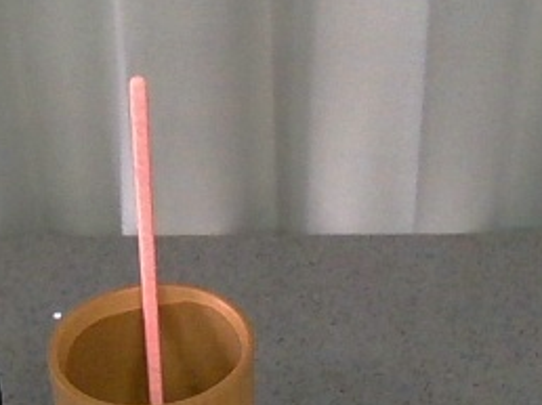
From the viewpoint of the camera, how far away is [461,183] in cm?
63.6

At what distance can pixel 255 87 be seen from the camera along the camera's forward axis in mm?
610

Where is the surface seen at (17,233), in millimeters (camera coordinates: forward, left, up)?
(674, 205, -25)

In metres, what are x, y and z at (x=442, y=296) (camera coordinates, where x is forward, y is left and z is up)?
(0.583, -0.119, -0.065)

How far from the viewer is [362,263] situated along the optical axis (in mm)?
618

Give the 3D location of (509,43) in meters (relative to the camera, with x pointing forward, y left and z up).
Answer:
(0.588, -0.167, 0.112)

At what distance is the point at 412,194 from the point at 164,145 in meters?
0.19

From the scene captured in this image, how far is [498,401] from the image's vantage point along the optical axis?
494mm

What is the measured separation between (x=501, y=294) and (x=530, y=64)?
0.17 metres

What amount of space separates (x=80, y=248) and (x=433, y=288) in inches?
10.38

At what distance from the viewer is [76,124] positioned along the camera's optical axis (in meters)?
0.64

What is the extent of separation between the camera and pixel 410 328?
553mm

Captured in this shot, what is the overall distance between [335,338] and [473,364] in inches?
3.48

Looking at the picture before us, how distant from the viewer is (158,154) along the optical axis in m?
0.61

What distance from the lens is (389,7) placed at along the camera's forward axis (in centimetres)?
55.4

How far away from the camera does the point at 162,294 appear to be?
0.37m

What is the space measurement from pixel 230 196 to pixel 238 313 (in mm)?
293

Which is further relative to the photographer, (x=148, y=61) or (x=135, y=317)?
(x=148, y=61)

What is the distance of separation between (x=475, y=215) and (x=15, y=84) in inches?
14.42
